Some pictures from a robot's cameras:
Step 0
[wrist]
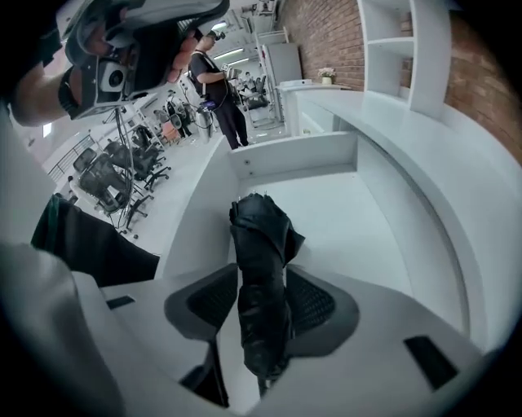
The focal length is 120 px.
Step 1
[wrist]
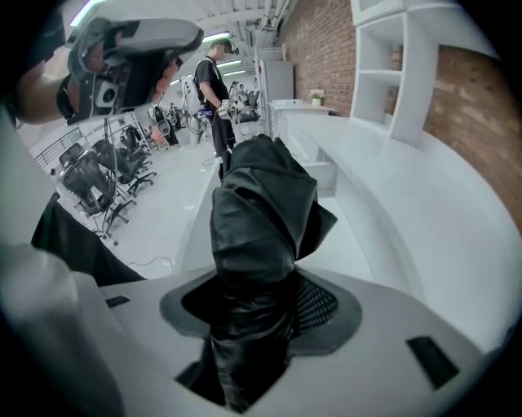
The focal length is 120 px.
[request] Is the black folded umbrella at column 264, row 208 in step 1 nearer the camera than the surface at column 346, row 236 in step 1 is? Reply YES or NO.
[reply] YES
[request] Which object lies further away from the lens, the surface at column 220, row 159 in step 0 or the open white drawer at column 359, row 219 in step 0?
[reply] surface at column 220, row 159 in step 0
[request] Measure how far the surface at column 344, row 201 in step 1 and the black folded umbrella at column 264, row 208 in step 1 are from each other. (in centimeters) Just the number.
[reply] 27.4
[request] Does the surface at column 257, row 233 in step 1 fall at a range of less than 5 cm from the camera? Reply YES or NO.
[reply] NO
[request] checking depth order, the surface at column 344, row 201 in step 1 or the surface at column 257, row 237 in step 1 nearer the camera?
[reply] surface at column 257, row 237 in step 1
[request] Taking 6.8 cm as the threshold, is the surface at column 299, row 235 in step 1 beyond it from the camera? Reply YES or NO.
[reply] YES
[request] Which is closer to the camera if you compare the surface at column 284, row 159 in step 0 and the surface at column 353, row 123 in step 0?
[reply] surface at column 353, row 123 in step 0
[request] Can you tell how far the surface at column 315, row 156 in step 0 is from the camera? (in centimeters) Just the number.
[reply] 25.9
